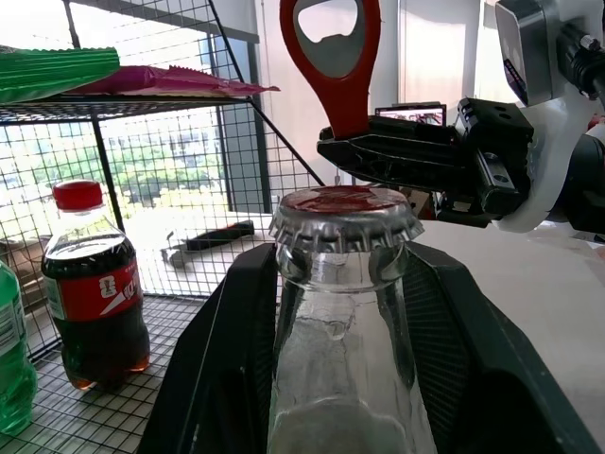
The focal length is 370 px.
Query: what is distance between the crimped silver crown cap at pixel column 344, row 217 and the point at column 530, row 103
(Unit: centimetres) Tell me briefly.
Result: 12.6 cm or so.
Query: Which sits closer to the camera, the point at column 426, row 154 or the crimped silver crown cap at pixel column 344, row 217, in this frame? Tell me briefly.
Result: I'd say the crimped silver crown cap at pixel column 344, row 217.
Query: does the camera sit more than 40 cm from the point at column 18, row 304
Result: No
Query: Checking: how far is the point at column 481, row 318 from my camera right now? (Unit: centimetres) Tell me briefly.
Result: 6.5 cm or so.
